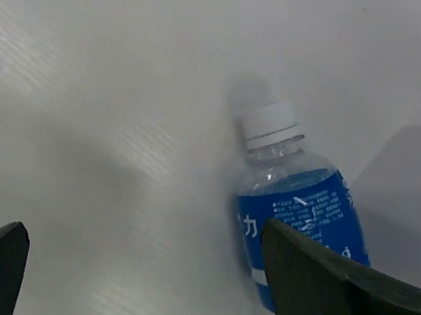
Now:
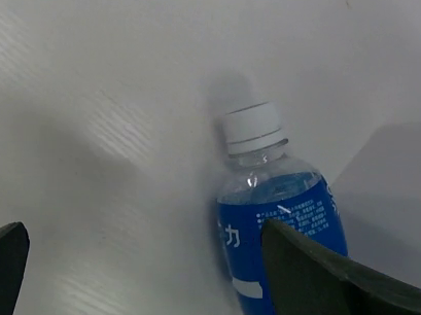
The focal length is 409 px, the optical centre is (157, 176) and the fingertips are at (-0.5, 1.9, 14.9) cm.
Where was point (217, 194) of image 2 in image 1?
[237, 190]
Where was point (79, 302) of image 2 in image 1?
[103, 303]
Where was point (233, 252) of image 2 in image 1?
[251, 242]
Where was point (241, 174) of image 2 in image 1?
[260, 170]
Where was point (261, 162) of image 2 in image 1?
[278, 155]
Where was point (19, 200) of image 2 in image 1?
[44, 205]
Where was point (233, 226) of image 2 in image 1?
[250, 217]
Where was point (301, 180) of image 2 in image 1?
[317, 174]
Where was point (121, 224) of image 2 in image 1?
[143, 225]
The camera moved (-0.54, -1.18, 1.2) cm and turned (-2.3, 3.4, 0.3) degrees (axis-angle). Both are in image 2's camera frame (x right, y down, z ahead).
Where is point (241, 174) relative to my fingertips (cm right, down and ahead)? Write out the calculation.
In image 1: (260, 170)
Lens distortion: small
Corrected for the turn = (260, 170) rotated by (2.3, -3.4, -0.3) degrees = (235, 153)
Disparity in y = 153 - 174 = -21 px
Pixels from centre = 153 - 176 = -23 px
Depth = (focal length * move down - pixels from centre * move ahead) / disparity = (409 * (-1.18) - (-23) * 1.2) / (-21) = (-482.62 - (-27.6)) / (-21) = -455.02 / (-21) = 21.7 cm
Right of the camera = (x - centre x) * depth / focal length = (241 - 157) * 21.7 / 409 = 4.5 cm
Down from the camera = (y - centre y) * depth / focal length = (174 - 176) * 21.7 / 409 = -0.1 cm
Offset = (right, down, depth) - fingertips = (4.5, -0.1, 21.7) - (-0.5, 1.9, 14.9) = (5.0, -2.0, 6.8) cm
If I closed now, would that point be between the fingertips? no
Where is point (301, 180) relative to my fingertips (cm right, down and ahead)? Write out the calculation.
In image 1: (317, 174)
Lens distortion: small
Corrected for the turn = (317, 174) rotated by (2.3, -3.4, -0.3) degrees = (290, 157)
Disparity in y = 157 - 180 = -23 px
Pixels from centre = 157 - 176 = -19 px
Depth = (focal length * move down - pixels from centre * move ahead) / disparity = (409 * (-1.18) - (-19) * 1.2) / (-23) = (-482.62 - (-22.8)) / (-23) = -459.82 / (-23) = 20.0 cm
Right of the camera = (x - centre x) * depth / focal length = (301 - 157) * 20.0 / 409 = 7.0 cm
Down from the camera = (y - centre y) * depth / focal length = (180 - 176) * 20.0 / 409 = 0.2 cm
Offset = (right, down, depth) - fingertips = (7.0, 0.2, 20.0) - (-0.5, 1.9, 14.9) = (7.5, -1.7, 5.1) cm
If I closed now, would that point be between the fingertips? no
